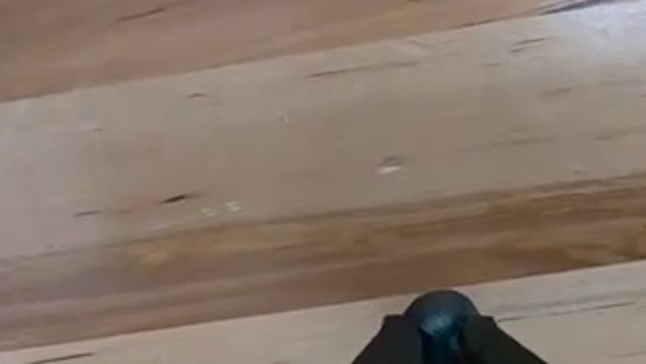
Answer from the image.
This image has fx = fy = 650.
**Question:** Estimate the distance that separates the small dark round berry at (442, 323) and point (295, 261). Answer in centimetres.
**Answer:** 2.8

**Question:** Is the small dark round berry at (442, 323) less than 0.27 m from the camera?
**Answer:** Yes

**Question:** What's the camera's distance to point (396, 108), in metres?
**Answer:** 0.104

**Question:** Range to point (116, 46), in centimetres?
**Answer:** 10.5

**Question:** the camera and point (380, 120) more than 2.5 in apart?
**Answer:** Yes

